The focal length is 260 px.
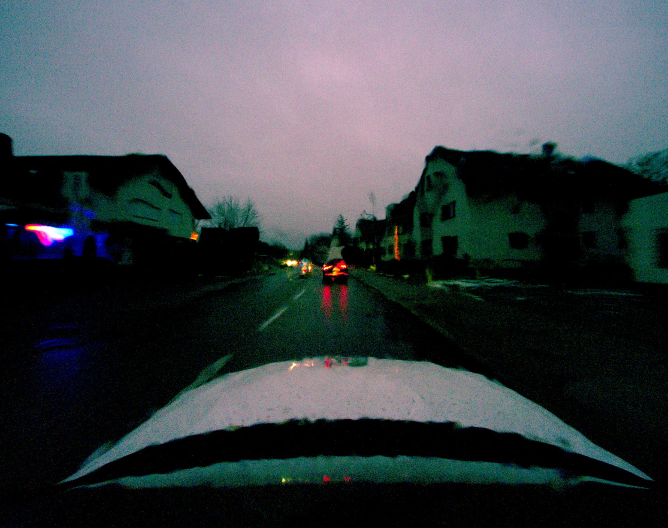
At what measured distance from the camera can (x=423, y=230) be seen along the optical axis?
26600 millimetres

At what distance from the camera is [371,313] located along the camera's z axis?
7.47 metres

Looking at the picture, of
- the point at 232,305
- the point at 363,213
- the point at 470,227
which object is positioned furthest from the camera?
the point at 363,213

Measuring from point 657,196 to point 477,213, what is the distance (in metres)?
9.45

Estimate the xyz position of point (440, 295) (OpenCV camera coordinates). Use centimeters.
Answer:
(399, 114, 968)

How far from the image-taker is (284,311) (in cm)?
778

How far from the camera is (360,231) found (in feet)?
193

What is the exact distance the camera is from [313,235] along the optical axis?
2389 cm

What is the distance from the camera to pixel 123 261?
20.7 m

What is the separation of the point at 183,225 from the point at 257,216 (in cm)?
1226

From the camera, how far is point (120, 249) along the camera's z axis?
67.2 ft

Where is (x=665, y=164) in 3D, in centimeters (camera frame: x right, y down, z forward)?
(1241, -366, 927)

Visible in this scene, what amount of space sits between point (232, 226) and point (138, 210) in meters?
16.0

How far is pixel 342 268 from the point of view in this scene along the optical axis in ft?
60.8

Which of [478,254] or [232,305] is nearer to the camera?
[232,305]

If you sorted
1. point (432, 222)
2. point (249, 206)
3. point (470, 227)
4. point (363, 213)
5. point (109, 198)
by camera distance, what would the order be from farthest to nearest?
point (249, 206) → point (363, 213) → point (432, 222) → point (109, 198) → point (470, 227)

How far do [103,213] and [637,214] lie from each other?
3099 centimetres

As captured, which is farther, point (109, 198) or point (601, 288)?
point (109, 198)

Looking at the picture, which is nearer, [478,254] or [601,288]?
[601,288]

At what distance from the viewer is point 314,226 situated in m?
23.8

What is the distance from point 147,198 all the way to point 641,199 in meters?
31.7

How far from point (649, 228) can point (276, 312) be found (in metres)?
14.6

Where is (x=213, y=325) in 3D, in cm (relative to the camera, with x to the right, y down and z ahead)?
(-295, 150, 672)
